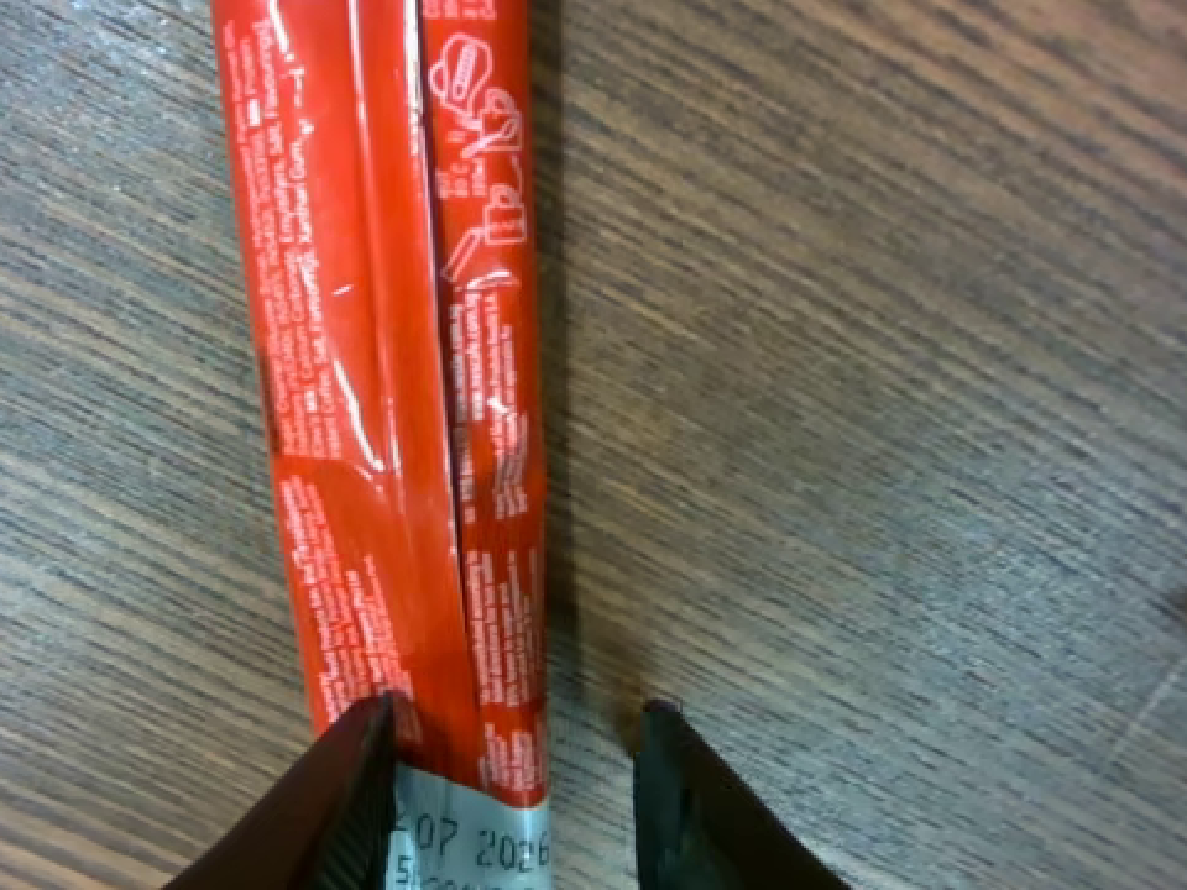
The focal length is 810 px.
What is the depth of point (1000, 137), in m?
0.081
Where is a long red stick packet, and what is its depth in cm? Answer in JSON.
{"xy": [377, 85], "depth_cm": 7.4}
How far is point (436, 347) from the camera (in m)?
0.079
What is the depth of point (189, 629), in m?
0.098
